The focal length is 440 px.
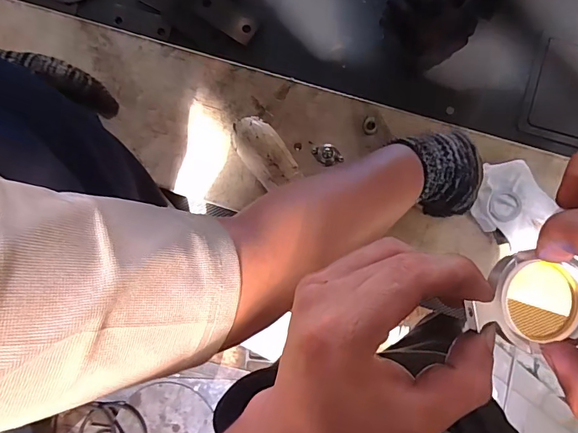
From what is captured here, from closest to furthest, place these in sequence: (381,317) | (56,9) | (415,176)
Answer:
(381,317) < (415,176) < (56,9)

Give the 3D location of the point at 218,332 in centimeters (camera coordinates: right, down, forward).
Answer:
(-4.2, 7.0, 26.9)

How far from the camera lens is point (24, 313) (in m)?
0.194

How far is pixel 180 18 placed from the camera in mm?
668

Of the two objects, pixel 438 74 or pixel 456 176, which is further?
pixel 438 74

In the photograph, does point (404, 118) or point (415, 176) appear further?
point (404, 118)

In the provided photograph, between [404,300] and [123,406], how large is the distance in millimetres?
1585

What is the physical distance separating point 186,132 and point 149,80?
9.6cm

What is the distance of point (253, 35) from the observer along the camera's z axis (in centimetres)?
66.0

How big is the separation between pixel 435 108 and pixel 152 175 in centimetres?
42.5

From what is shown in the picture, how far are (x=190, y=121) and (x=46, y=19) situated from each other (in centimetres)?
28.3

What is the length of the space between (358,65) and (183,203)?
1.112 ft

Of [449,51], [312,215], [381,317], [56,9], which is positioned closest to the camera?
[381,317]

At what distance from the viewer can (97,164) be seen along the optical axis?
47.6cm

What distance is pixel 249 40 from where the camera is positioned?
657mm

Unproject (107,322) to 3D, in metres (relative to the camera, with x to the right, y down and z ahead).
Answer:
(-0.088, 0.051, 0.218)

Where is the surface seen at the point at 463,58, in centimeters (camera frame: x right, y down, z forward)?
(25.6, -23.3, 62.3)

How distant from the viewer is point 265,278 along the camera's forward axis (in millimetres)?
286

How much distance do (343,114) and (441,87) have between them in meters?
0.153

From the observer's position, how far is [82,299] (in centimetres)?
21.0

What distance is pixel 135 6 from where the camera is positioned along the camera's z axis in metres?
0.692

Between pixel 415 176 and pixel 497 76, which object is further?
pixel 497 76

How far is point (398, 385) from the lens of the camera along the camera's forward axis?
18.2cm
